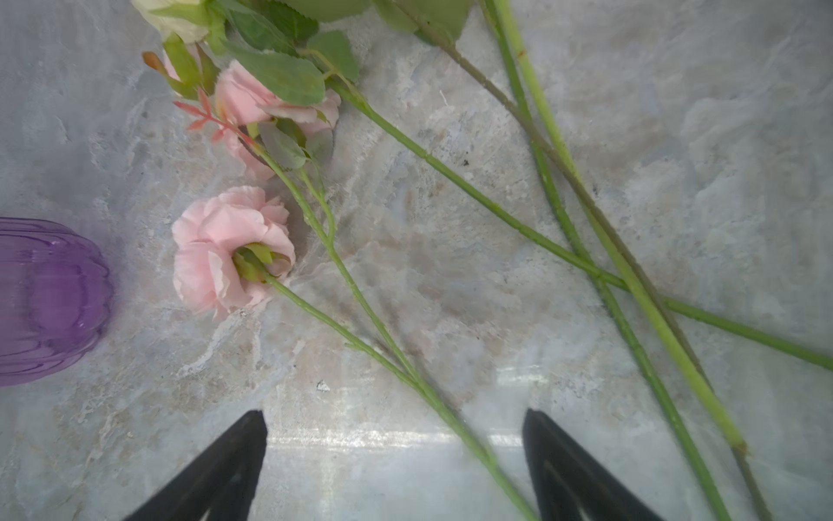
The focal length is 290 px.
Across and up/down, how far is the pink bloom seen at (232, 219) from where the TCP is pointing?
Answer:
8.8 centimetres left and 3.3 centimetres up in the gripper frame.
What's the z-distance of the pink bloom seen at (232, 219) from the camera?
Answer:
The depth is 16.4 centimetres.
